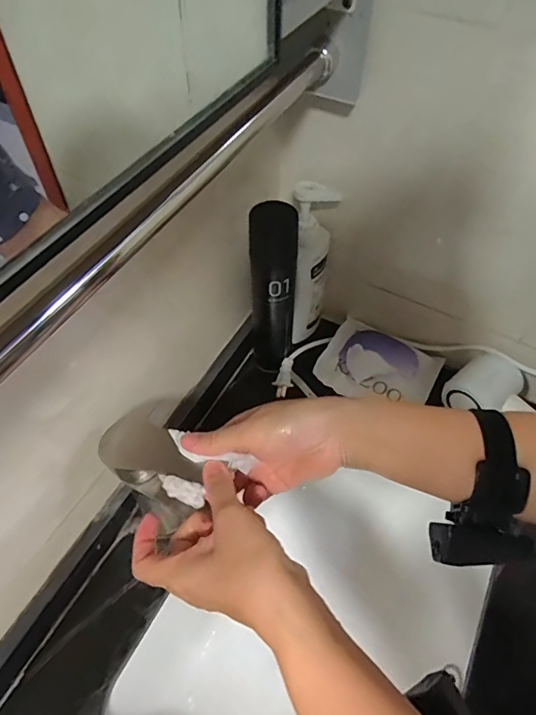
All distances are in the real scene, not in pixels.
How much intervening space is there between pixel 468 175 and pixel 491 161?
2.5 centimetres

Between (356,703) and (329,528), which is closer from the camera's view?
(356,703)

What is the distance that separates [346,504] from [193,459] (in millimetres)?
343

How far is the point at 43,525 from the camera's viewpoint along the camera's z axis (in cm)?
46.9

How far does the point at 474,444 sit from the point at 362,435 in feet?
0.260

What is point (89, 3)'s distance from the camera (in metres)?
0.531

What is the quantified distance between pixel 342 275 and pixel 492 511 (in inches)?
14.75

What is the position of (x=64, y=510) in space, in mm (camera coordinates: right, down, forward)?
(-211, 158, 486)

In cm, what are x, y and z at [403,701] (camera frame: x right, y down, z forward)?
(7.6, 19.3, 26.2)

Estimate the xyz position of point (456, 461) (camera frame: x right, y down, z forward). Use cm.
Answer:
(13.6, 7.6, 33.9)

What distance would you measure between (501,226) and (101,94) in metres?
0.529

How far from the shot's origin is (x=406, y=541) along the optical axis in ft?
1.994

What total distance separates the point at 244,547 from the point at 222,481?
2.47 inches

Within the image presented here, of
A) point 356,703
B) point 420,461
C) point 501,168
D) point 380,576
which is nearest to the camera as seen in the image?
point 356,703

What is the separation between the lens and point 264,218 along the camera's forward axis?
0.478 meters

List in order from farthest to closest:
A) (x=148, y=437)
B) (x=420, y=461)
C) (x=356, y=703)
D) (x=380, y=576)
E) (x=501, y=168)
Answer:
(x=380, y=576)
(x=501, y=168)
(x=148, y=437)
(x=420, y=461)
(x=356, y=703)

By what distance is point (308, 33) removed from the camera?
0.411m

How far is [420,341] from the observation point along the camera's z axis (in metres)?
0.642

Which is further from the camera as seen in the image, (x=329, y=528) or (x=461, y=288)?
(x=329, y=528)

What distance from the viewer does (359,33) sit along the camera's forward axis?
1.310ft

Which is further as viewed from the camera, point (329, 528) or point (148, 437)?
point (329, 528)

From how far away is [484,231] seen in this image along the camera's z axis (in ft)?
1.628

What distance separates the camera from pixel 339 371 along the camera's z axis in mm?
607
